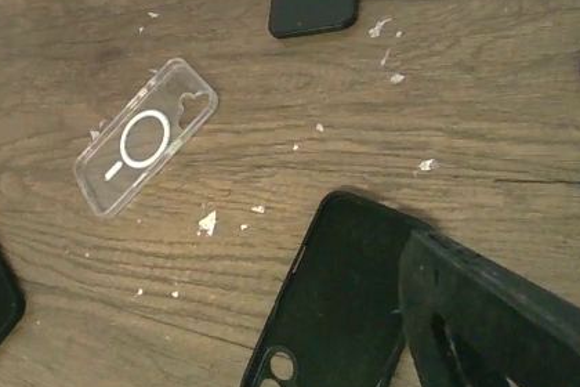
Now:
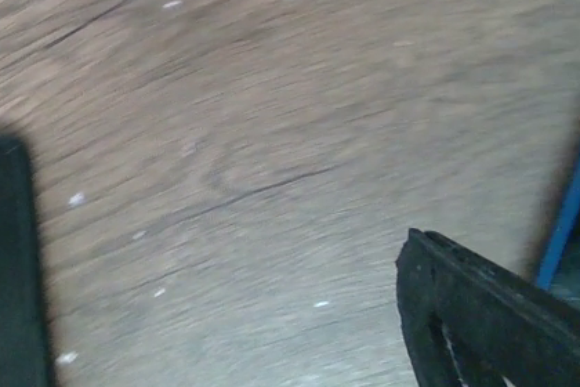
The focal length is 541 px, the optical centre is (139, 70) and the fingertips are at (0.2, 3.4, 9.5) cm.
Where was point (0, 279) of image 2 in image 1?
[363, 328]
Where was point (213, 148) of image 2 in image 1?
out of view
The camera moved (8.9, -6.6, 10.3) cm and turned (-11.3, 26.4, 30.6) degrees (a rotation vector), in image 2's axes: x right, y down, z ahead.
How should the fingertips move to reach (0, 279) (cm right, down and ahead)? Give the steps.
In image 1: (363, 328)
Lens distortion: small
Corrected for the turn = (363, 328) rotated by (11.3, -26.4, -30.6) degrees = (165, 126)
Parallax in x = 165 - 0 = 165 px
Pixels from centre = 165 - 139 = 26 px
Depth = (focal length * move right - pixels from centre * move ahead) / parallax = (541 * 8.9 - 26 * 10.3) / 165 = (4814.9 - 267.8) / 165 = 4547.1 / 165 = 27.6 cm
Right of the camera = (x - centre x) * depth / focal length = (0 - 139) * 27.6 / 541 = -7.1 cm
Down from the camera = (y - centre y) * depth / focal length = (279 - 70) * 27.6 / 541 = 10.7 cm
Offset = (right, down, depth) - fingertips = (-7.1, 10.7, 27.6) - (0.2, 3.4, 9.5) = (-7.3, 7.3, 18.1) cm
Is that point where the fingertips would close? no
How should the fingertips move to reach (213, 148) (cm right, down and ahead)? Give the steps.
In image 1: out of view, so can't triangulate
Estimated depth ~ 24.2 cm
Right of the camera = (x - centre x) * depth / focal length = (213 - 139) * 24.2 / 541 = 3.3 cm
Down from the camera = (y - centre y) * depth / focal length = (148 - 70) * 24.2 / 541 = 3.5 cm
Offset = (right, down, depth) - fingertips = (3.3, 3.5, 24.2) - (0.2, 3.4, 9.5) = (3.1, 0.1, 14.7) cm
Is that point where the fingertips would close? no
